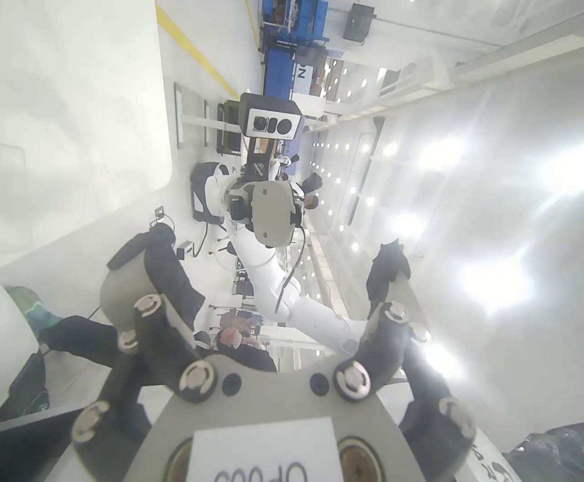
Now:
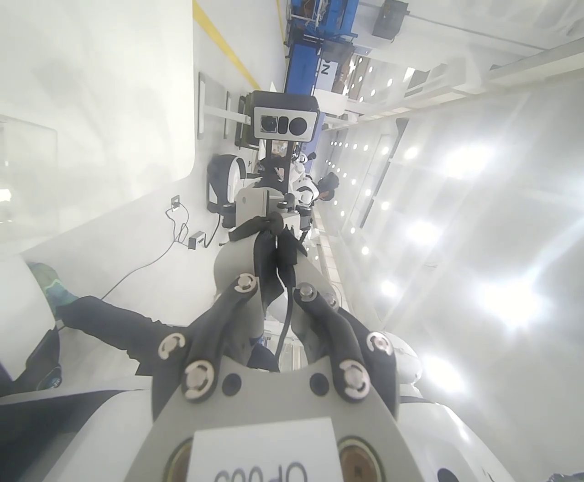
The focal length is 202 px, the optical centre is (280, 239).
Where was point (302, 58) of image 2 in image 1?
[278, 63]
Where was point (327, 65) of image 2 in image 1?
[303, 69]
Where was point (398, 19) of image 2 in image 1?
[367, 23]
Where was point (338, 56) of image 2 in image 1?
[313, 60]
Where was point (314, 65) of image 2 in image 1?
[290, 69]
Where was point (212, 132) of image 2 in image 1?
[193, 140]
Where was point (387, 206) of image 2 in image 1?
[372, 202]
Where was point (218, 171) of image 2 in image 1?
[201, 179]
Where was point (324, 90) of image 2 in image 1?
[301, 93]
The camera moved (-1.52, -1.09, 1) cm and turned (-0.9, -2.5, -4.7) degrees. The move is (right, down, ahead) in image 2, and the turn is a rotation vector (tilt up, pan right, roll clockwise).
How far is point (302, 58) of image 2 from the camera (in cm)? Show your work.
Same point in image 1: (278, 63)
Lens distortion: small
Corrected for the turn = (278, 63) rotated by (0.9, 2.5, 4.7) degrees = (302, 58)
Parallax in x = 302 - 302 = 0 px, too small to triangulate
Depth by eye: about 480.6 cm
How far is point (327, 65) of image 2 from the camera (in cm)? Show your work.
Same point in image 1: (303, 69)
Lens distortion: small
Corrected for the turn = (303, 69) rotated by (0.9, 2.5, 4.7) degrees = (327, 65)
Parallax in x = 327 - 327 = 0 px, too small to triangulate
Depth by eye: about 504.0 cm
